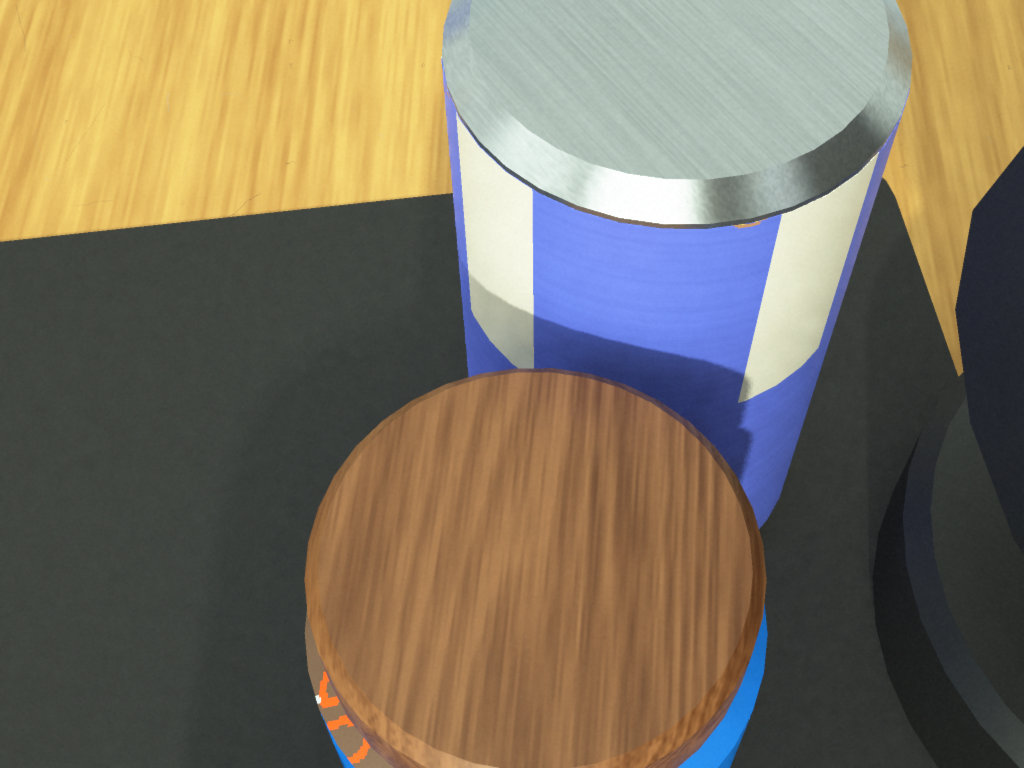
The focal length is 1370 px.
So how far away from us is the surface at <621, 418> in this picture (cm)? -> The surface at <621, 418> sits about 18.8 centimetres away.
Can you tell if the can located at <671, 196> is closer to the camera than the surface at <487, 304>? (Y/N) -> Y
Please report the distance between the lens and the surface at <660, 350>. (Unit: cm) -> 20.1 centimetres from the camera.
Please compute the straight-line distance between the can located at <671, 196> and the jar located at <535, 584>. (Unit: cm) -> ~5.3 centimetres
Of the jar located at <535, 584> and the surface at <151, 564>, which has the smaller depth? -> That's the jar located at <535, 584>.
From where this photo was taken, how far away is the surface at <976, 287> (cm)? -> That's 20.5 centimetres.
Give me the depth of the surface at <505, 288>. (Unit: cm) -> Estimated at 20.6 centimetres.
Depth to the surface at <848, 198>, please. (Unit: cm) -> Maybe 18.5 centimetres.
